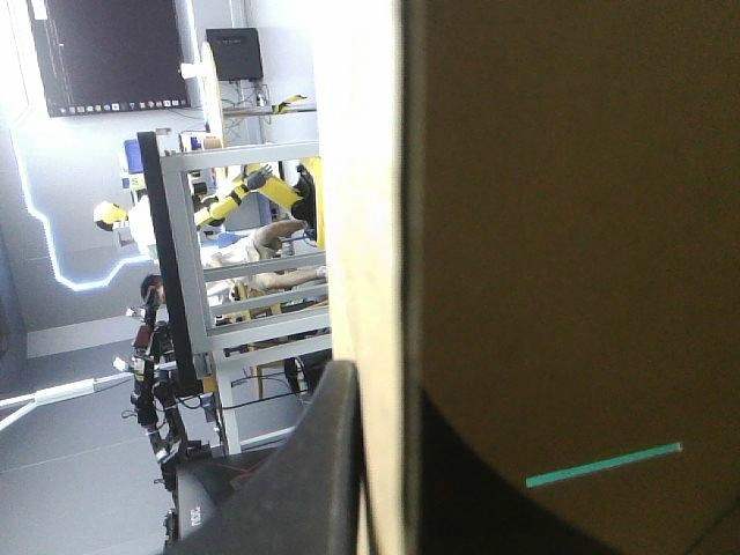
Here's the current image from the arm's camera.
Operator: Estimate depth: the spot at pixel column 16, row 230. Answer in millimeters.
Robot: Close to 3538 mm.
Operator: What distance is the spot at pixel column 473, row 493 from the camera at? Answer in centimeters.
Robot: Roughly 7.0 cm.
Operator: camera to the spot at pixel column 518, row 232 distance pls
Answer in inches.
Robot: 3.6 in, roughly.
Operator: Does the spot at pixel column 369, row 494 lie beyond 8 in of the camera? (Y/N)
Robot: N.
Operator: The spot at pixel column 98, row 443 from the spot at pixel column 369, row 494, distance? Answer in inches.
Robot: I get 145.9 in.
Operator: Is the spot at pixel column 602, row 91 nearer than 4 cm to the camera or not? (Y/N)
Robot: N.
